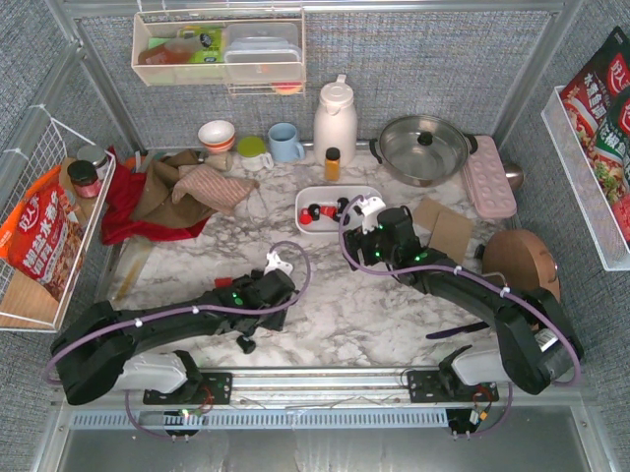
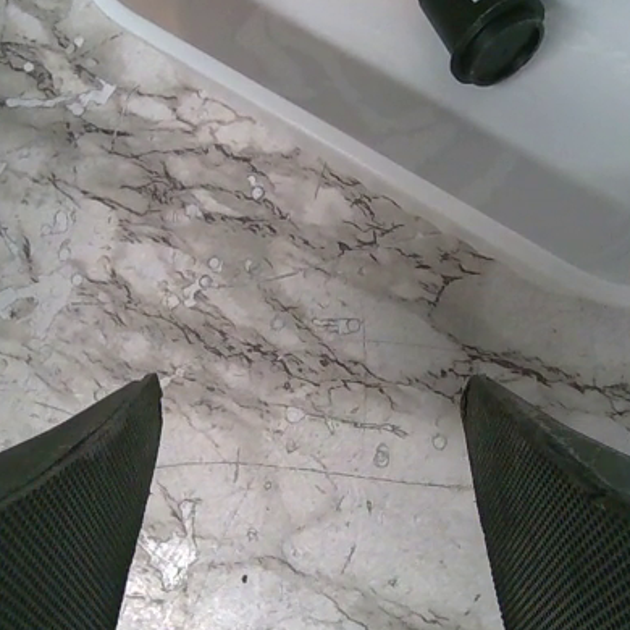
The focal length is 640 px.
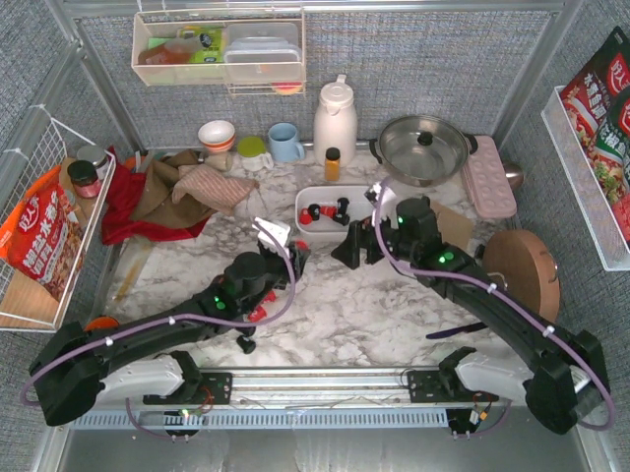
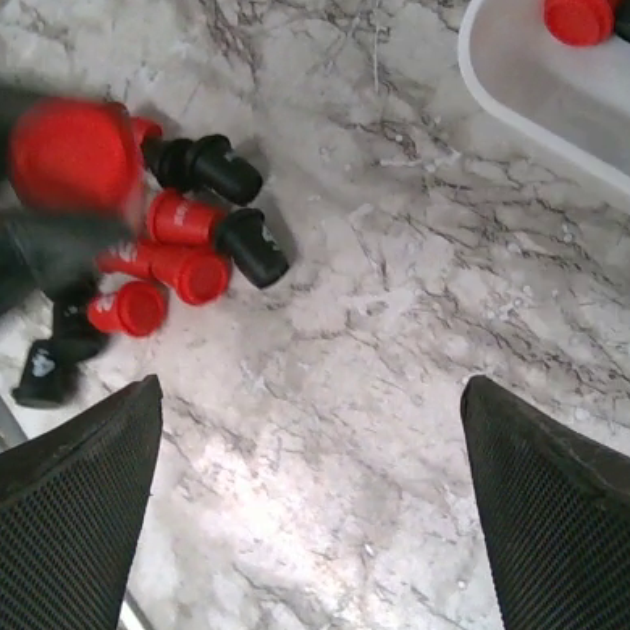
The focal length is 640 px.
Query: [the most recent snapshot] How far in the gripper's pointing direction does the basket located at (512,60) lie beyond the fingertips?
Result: 0.235 m
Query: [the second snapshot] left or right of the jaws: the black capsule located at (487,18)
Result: right
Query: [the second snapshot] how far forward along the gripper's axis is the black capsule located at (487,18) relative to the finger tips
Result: 0.130 m
